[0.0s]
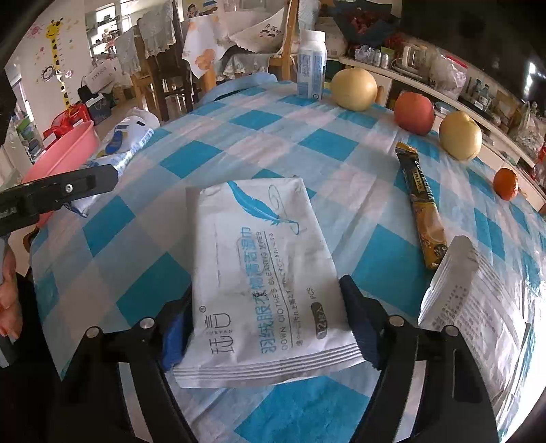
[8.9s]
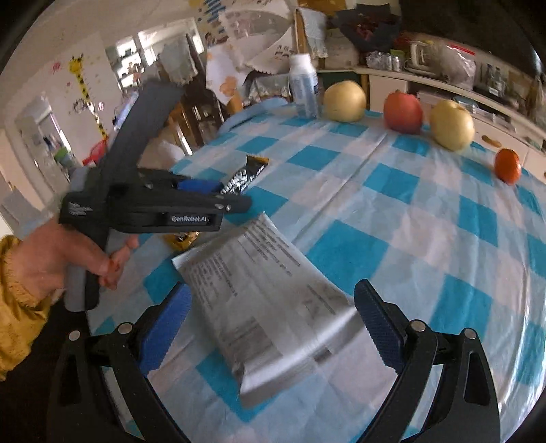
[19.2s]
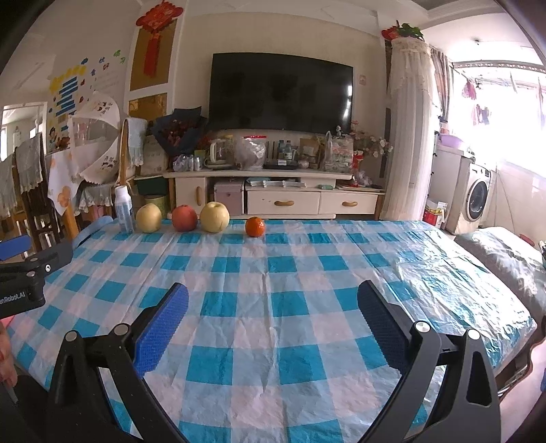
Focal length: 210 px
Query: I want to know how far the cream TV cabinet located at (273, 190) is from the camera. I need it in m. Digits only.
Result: 1.530
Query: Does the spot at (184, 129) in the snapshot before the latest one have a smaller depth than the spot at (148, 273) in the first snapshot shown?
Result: No.
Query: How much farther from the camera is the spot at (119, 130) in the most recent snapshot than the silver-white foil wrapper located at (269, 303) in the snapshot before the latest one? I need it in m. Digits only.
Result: 0.941
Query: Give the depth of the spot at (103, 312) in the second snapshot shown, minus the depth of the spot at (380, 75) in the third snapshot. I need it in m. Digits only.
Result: -1.299
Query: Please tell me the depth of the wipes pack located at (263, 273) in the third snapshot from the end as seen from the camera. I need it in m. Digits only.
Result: 0.103
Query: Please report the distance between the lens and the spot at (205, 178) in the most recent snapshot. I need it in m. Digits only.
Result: 1.449
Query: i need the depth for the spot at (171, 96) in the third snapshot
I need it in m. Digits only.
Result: 1.391
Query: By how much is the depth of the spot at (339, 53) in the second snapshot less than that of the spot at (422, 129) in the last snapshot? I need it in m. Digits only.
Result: 0.227
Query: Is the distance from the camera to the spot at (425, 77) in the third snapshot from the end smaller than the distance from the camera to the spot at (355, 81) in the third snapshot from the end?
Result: No.
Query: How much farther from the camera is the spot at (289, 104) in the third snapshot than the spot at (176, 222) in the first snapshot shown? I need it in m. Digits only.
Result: 1.363
